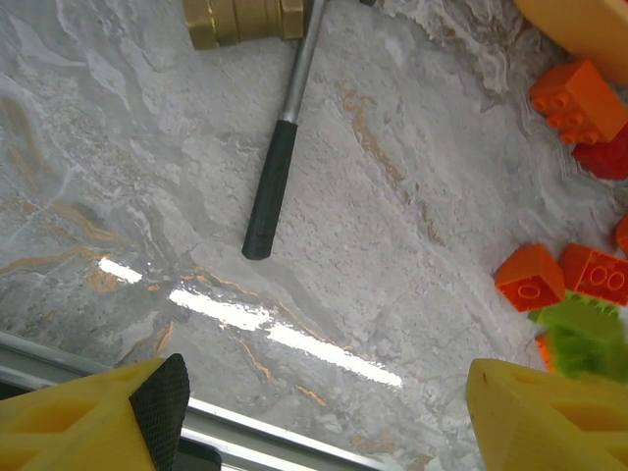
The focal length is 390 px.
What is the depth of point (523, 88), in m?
0.244
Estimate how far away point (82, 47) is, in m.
0.198
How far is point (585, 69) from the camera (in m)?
0.215
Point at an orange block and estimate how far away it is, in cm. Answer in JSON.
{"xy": [528, 279], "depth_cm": 25.3}
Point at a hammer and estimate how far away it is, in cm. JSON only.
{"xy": [271, 188], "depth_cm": 21.7}
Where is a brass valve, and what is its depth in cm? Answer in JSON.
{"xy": [219, 24], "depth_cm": 17.8}
